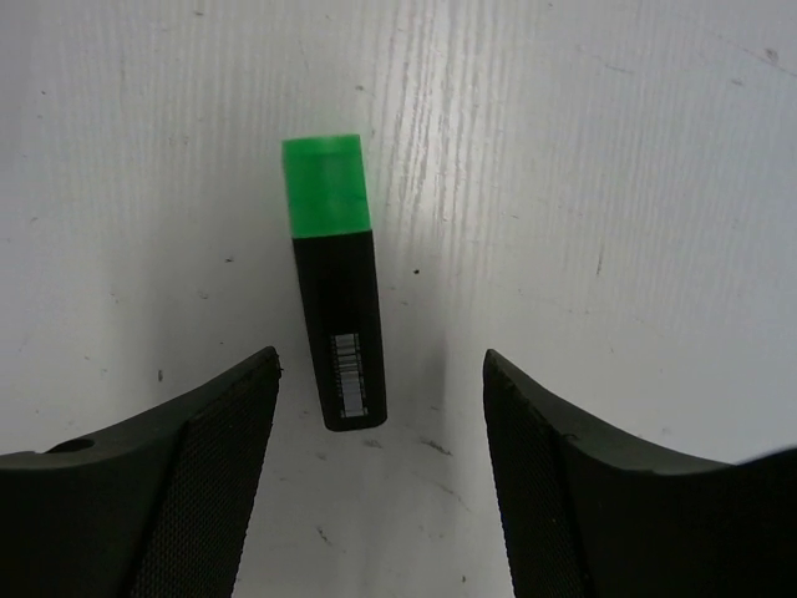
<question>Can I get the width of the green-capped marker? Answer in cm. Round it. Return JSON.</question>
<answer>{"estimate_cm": 3}</answer>
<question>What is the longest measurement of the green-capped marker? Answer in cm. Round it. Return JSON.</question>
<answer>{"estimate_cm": 10}</answer>
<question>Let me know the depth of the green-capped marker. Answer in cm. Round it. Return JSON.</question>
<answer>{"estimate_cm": 17}</answer>
